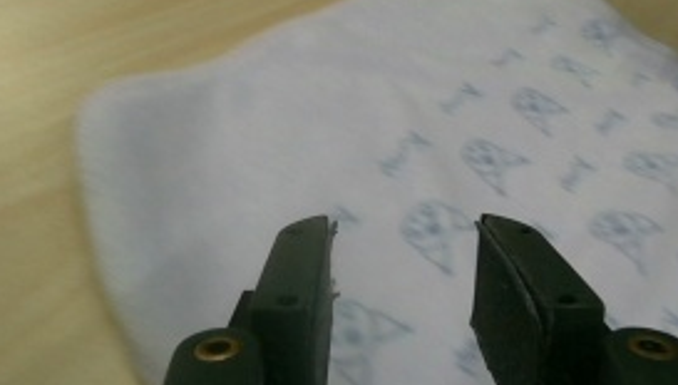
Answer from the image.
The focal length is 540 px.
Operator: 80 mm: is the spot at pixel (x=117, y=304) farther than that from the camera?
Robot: Yep
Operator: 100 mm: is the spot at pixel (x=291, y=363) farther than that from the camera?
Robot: Nope
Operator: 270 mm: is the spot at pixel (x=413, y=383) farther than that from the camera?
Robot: Nope
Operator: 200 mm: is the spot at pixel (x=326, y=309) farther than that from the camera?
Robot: Nope
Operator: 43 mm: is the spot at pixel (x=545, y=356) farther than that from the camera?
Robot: Yep
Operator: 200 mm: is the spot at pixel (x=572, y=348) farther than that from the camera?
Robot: Nope
